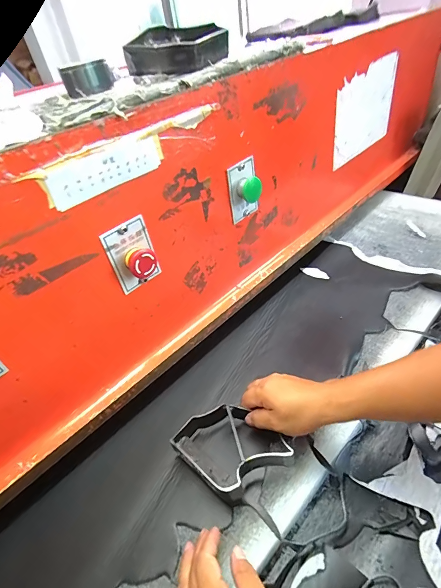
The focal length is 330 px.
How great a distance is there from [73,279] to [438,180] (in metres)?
1.208

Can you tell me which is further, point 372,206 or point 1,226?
point 372,206

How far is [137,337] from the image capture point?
0.482 meters

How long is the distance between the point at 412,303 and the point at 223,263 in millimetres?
360

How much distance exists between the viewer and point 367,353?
53.8cm

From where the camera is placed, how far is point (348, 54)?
544 millimetres

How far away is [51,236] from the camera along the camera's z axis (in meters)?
0.340

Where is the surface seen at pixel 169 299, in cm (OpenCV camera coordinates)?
(-7.7, 0.8, 49.5)

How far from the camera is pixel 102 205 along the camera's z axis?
1.196ft

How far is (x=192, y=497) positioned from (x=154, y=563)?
0.247 feet

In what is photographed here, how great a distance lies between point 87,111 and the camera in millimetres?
326

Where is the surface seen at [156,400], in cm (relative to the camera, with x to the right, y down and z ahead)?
(-10.2, 17.0, 52.5)

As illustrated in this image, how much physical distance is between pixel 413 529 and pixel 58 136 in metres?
0.567

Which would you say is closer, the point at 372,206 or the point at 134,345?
the point at 134,345

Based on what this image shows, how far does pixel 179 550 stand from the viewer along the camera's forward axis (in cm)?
37.6

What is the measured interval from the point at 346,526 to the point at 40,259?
461 millimetres

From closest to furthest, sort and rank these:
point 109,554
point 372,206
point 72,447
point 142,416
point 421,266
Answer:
point 109,554 → point 72,447 → point 142,416 → point 421,266 → point 372,206

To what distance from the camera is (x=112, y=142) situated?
34.2 cm

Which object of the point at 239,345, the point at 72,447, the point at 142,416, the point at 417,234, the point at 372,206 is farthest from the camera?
the point at 372,206

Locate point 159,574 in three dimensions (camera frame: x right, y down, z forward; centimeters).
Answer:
(-6.8, 30.9, 36.3)

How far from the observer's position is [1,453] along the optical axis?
39.3 centimetres

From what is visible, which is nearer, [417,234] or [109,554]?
[109,554]

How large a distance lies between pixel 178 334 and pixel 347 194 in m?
0.644
